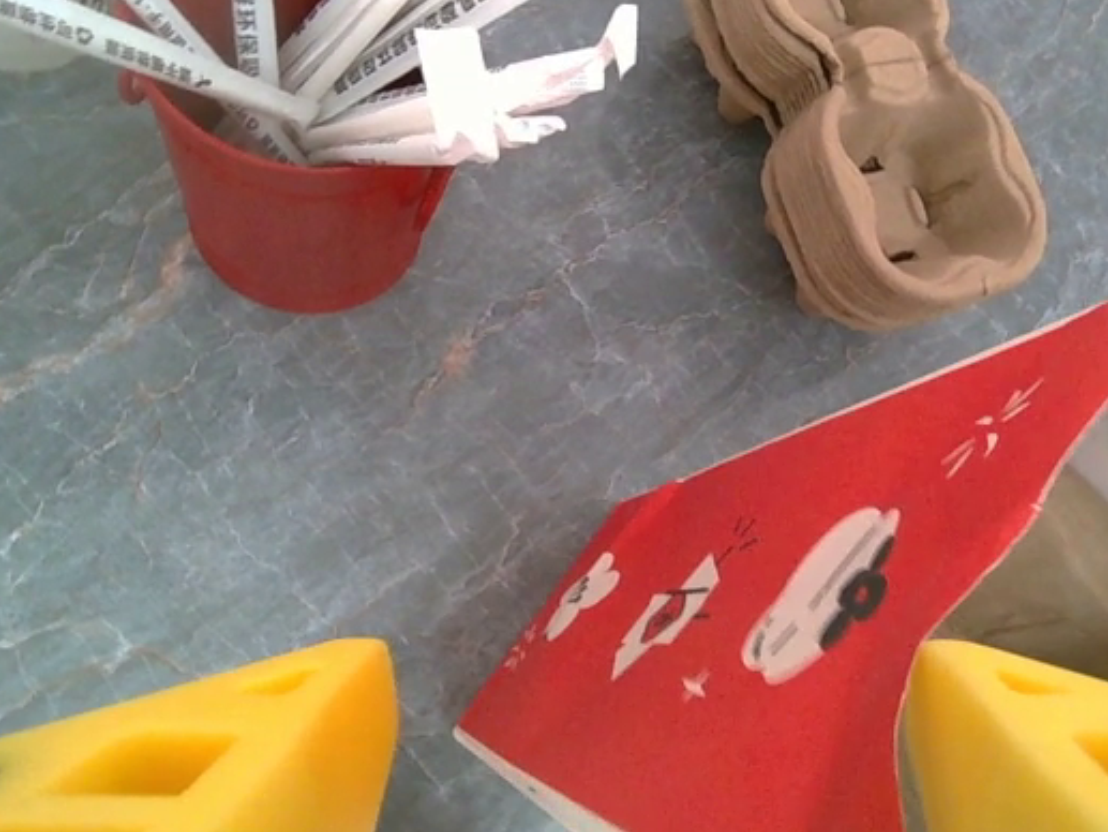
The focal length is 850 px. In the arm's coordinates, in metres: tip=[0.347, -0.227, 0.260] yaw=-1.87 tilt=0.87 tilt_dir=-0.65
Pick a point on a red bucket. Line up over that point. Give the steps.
Red bucket: pixel (294, 236)
Where the gripper would land: (402, 675)
Gap right in the image: about -0.054 m
Gap up in the image: about 0.135 m
Image right, in the arm's axes = (cos(yaw), sin(yaw)) = (cos(-1.87), sin(-1.87)) = (-0.295, -0.956)
Image up, in the arm's axes = (-sin(yaw), cos(yaw)) = (0.956, -0.295)
Move = gap right * image right + gap up * image up = -0.054 * (-0.295, -0.956) + 0.135 * (0.956, -0.295) = (0.145, 0.012) m
Target = tip + move = (0.347, -0.227) + (0.145, 0.012) = (0.492, -0.215) m
Distance to move = sqrt(0.145^2 + 0.012^2) = 0.145 m
Lined up before the move (within 0.02 m)? 0.145 >= 0.02, so no
